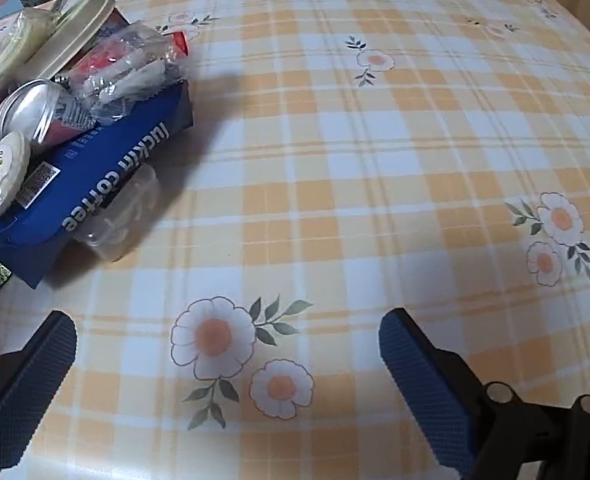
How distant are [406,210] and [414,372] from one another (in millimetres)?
120

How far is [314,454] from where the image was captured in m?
0.142

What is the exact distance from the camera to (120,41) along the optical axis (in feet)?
0.602

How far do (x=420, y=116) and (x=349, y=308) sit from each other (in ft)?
0.469

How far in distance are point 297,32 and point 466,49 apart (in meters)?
0.155

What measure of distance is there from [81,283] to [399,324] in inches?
6.36

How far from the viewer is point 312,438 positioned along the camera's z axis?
145 mm

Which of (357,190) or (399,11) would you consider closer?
(357,190)

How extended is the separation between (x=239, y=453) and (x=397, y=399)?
71 mm

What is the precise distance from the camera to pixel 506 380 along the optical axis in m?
0.154

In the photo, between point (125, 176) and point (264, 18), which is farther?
point (264, 18)

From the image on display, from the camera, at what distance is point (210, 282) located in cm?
18.1

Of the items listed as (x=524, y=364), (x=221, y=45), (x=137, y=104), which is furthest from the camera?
(x=221, y=45)

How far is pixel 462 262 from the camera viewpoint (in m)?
0.185

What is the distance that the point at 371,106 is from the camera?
0.243 meters

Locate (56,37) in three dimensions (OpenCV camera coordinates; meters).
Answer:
(-0.137, -0.119, 0.166)

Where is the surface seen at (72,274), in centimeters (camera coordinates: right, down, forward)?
(-12.0, 2.1, 18.1)

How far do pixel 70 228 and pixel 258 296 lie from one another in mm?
95

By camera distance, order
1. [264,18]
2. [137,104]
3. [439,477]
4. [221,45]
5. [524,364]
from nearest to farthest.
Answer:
[439,477] < [524,364] < [137,104] < [221,45] < [264,18]

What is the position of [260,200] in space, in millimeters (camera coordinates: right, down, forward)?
(-19, -22, 205)

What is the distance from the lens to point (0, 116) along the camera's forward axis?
0.166 m

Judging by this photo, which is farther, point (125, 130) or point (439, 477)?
point (125, 130)

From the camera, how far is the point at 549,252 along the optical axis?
0.610 ft
